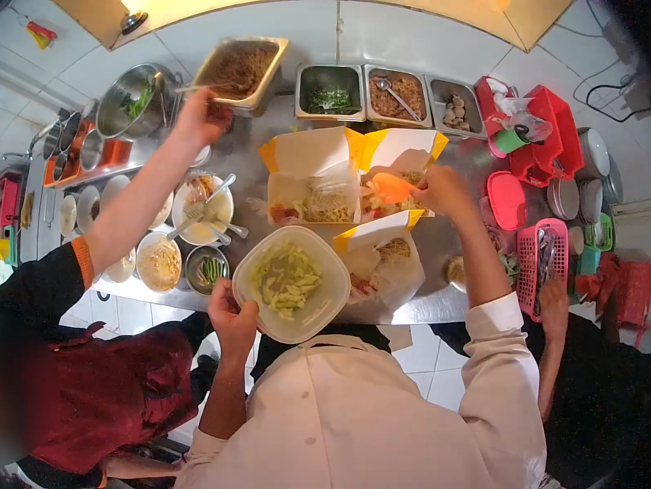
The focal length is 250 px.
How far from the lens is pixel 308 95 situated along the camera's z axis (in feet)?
1.890

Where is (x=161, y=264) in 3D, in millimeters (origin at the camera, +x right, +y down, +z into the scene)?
(-438, 55, 570)

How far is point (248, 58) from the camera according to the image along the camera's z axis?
1.296ft

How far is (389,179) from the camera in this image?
517 millimetres

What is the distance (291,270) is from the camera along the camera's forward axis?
0.542 m

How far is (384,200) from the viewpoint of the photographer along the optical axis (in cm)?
53.7

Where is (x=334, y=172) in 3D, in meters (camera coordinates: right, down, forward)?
(0.022, -0.157, 0.539)

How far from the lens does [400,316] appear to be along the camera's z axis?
22.99 inches

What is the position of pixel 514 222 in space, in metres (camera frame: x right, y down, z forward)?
(0.543, -0.063, 0.567)

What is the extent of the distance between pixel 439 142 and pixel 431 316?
0.419 meters

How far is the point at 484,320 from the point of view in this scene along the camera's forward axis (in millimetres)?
311

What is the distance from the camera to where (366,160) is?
1.604ft

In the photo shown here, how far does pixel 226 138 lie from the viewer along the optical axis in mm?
603

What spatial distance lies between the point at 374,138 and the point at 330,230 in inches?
10.33

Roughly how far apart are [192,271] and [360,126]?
21.66 inches
